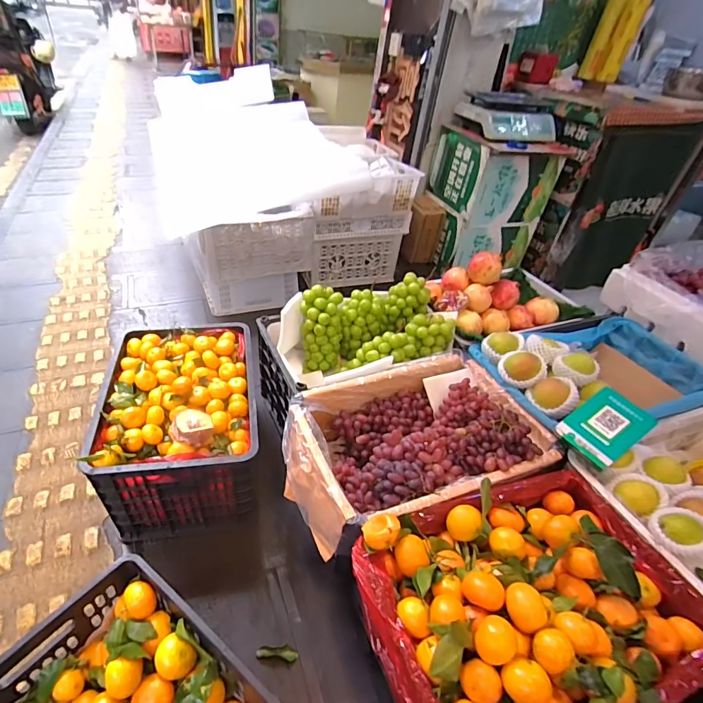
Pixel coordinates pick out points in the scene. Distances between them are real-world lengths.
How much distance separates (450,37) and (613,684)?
2.104 metres

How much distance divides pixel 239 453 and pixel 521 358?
66.0 centimetres

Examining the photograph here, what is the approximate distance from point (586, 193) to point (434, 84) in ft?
2.637

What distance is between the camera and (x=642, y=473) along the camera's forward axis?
0.842 metres

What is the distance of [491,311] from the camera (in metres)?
1.214

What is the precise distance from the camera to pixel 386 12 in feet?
6.871

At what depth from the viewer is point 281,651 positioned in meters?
0.764

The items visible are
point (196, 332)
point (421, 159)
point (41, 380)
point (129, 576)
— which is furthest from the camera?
point (421, 159)

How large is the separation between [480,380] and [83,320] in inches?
54.59

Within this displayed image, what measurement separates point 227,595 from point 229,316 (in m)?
1.083

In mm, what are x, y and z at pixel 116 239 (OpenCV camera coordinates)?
(-1166, -547, 2003)

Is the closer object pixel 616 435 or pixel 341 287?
pixel 616 435

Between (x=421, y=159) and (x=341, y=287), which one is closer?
(x=341, y=287)

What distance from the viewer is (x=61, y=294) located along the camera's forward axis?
158.5 cm

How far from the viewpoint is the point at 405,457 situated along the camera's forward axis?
0.861 meters

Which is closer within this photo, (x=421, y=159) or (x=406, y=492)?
(x=406, y=492)

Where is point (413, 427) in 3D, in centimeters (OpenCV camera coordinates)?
(13.7, 17.8, 99.0)

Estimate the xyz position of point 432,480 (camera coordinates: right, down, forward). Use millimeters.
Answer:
(151, 254, 833)

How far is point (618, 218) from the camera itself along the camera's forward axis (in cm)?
213.8

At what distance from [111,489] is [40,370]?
0.733 m

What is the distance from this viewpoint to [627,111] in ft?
6.478

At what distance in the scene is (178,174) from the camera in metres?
1.646

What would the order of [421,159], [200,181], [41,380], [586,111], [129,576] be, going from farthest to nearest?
[421,159] > [586,111] > [200,181] > [41,380] > [129,576]
